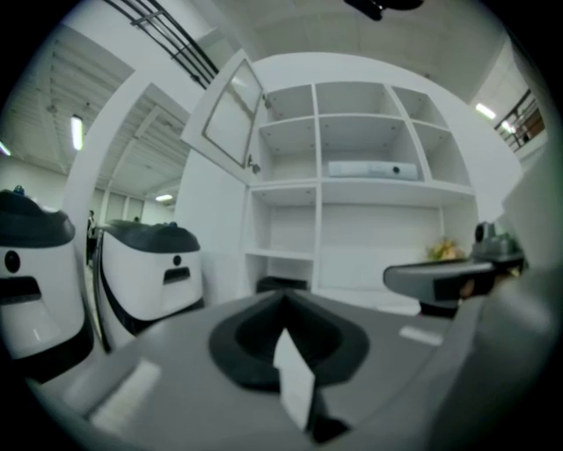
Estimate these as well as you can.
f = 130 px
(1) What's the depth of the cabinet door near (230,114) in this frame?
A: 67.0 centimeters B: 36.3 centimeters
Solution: B
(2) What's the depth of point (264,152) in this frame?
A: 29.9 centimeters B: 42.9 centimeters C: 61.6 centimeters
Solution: C
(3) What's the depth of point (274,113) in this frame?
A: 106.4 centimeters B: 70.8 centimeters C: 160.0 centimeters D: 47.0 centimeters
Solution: B
